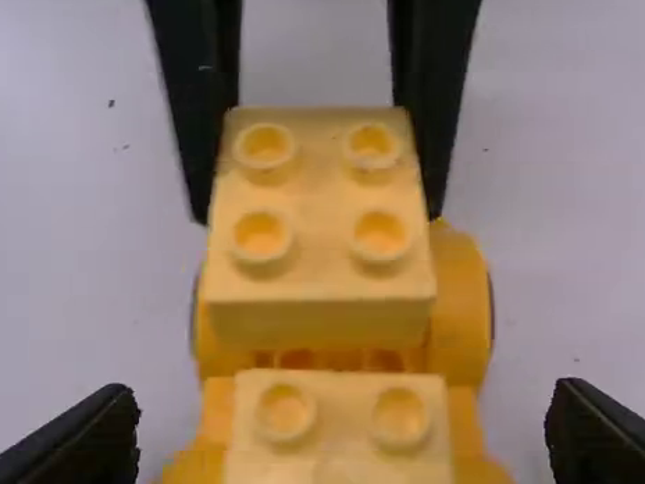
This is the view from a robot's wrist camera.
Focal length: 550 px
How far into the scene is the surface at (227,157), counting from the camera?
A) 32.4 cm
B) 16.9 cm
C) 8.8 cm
C
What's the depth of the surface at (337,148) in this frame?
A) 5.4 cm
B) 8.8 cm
B
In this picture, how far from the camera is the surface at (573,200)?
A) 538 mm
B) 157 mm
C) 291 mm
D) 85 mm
B
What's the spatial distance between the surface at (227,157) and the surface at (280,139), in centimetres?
0.9 cm.
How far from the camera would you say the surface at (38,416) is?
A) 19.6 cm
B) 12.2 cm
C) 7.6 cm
B
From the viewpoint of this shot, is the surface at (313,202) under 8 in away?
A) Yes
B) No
A
